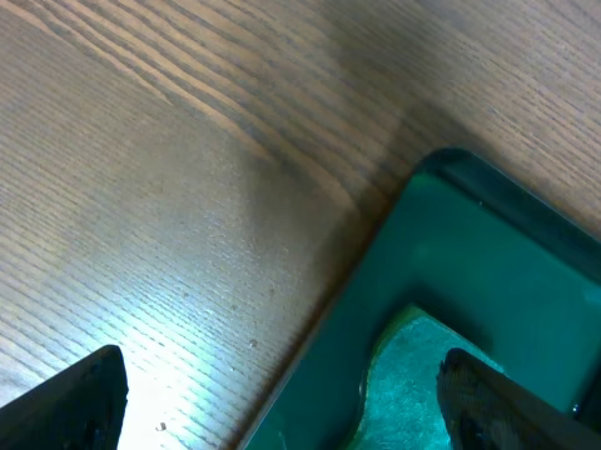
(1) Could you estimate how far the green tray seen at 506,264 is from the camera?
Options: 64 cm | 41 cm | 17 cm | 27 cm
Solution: 27 cm
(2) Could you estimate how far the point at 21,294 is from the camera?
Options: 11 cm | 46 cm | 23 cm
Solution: 23 cm
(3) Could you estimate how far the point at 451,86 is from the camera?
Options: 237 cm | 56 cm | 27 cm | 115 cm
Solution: 27 cm
